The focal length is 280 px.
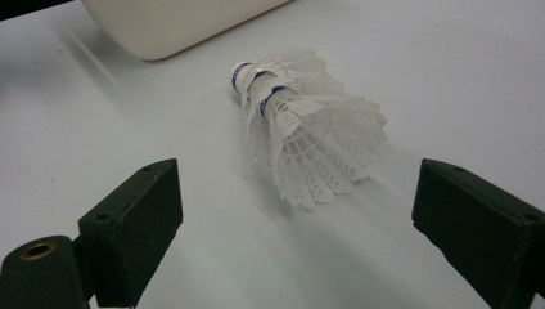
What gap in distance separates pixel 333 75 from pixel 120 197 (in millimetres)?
204

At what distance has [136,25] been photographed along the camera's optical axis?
0.805ft

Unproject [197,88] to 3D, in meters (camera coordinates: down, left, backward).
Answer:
(-0.058, 0.065, -0.244)

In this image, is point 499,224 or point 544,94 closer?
point 499,224

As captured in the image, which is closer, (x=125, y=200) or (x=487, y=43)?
(x=125, y=200)

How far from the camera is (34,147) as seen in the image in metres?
0.214

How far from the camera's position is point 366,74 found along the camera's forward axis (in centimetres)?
23.2

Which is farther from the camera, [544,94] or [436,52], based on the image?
[436,52]

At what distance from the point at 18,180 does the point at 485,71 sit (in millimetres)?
355

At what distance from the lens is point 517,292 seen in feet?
0.209

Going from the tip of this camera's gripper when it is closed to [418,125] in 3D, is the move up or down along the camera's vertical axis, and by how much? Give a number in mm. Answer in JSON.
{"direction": "up", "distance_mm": 26}

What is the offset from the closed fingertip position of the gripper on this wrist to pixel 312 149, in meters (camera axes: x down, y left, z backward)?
(-0.009, -0.017, -0.064)

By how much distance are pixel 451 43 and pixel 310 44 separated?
4.98 inches

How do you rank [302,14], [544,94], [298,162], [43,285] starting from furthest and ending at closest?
[302,14] → [544,94] → [298,162] → [43,285]

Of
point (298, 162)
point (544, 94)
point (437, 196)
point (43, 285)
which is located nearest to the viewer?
point (43, 285)

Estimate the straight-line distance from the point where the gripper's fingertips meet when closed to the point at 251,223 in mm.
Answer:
55

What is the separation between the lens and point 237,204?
0.162 metres

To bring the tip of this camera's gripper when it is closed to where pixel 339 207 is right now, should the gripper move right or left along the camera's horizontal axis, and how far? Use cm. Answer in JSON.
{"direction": "right", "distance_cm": 2.9}

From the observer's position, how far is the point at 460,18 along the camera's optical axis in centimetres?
27.6

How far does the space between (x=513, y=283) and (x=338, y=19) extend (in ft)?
0.968

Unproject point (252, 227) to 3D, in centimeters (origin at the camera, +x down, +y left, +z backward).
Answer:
(3.9, 1.1, -15.1)

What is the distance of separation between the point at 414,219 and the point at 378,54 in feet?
0.641

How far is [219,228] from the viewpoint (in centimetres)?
15.3

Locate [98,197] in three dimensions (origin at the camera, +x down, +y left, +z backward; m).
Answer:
(0.027, 0.110, -0.176)

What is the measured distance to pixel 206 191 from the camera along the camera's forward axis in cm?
17.1

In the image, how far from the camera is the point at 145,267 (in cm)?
7.1
